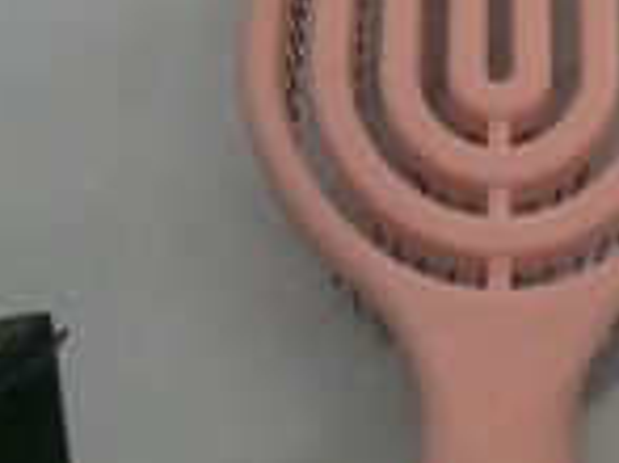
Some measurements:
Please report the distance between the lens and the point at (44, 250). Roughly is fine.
That's 6in.

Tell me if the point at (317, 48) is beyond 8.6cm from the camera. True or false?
True.

